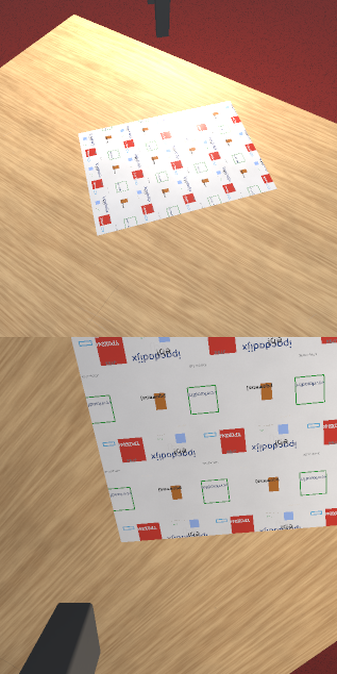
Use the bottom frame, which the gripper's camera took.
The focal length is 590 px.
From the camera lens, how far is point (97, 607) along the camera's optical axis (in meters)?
0.482

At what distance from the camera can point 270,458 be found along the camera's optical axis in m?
0.395

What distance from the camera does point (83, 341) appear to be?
1.202 feet

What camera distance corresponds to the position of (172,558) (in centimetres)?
44.8

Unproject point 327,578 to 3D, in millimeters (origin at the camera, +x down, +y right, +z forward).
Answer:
(57, 123, 444)

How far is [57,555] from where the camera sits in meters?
0.457

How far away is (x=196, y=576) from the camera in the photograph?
455mm

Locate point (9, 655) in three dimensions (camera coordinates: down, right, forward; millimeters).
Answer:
(128, -135, 520)

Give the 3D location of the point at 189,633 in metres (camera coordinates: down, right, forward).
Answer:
(0.107, 0.018, 0.488)

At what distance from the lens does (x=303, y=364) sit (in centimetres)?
35.8

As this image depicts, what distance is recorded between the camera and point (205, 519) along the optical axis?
0.426m

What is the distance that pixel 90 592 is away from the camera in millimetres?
474
